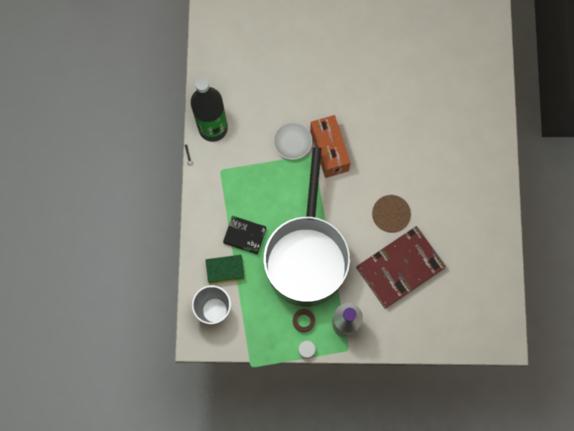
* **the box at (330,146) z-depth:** 7.5 ft
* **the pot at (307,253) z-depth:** 7.5 ft
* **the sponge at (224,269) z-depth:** 7.4 ft
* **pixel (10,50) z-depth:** 10.3 ft
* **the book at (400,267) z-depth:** 7.4 ft
